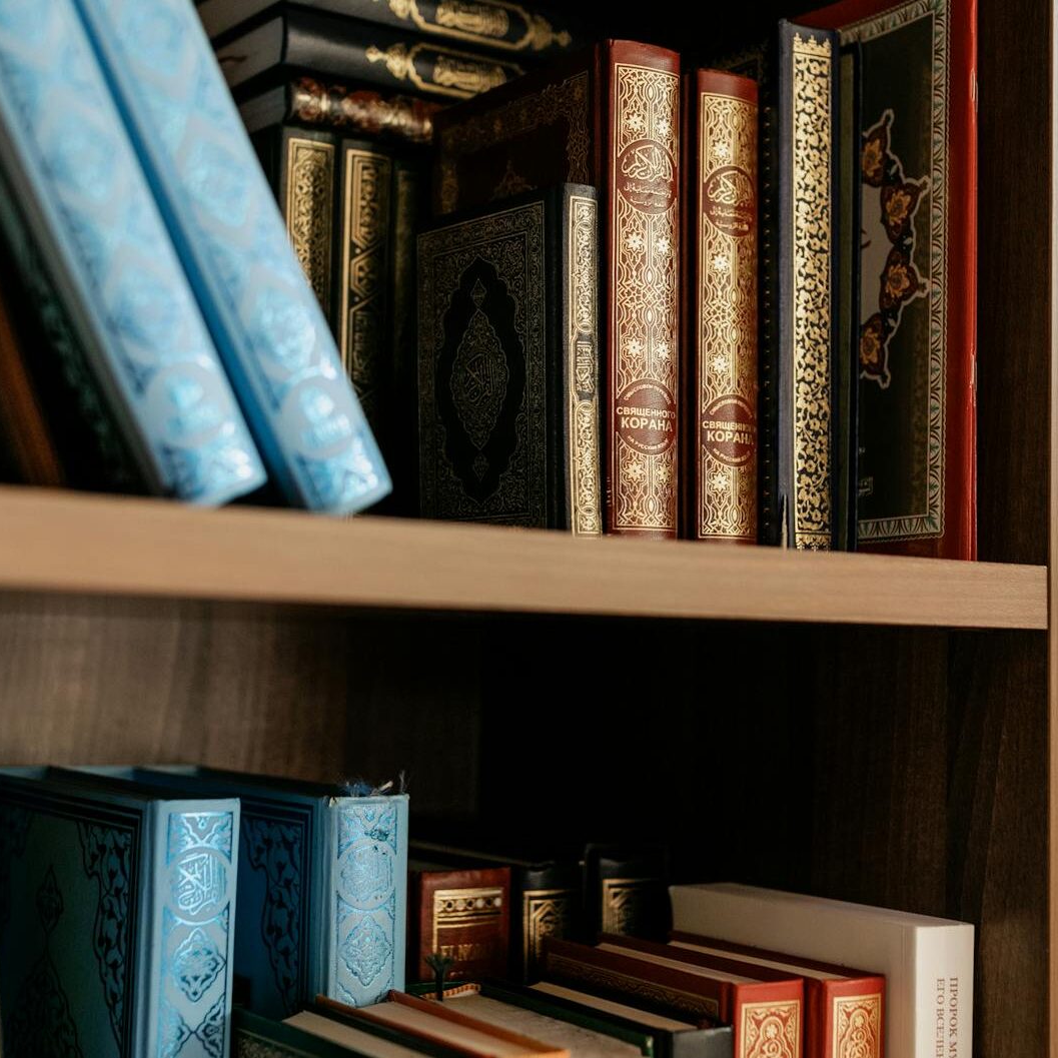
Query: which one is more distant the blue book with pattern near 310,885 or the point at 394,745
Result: The point at 394,745.
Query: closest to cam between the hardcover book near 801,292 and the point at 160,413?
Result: The point at 160,413.
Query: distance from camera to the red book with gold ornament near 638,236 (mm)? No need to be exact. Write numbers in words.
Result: One thousand one hundred thirteen millimetres.
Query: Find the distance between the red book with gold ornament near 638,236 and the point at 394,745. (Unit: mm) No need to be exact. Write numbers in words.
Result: Four hundred thirty-eight millimetres.
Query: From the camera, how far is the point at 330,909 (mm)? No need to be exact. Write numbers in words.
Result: One thousand one hundred thirty-two millimetres.
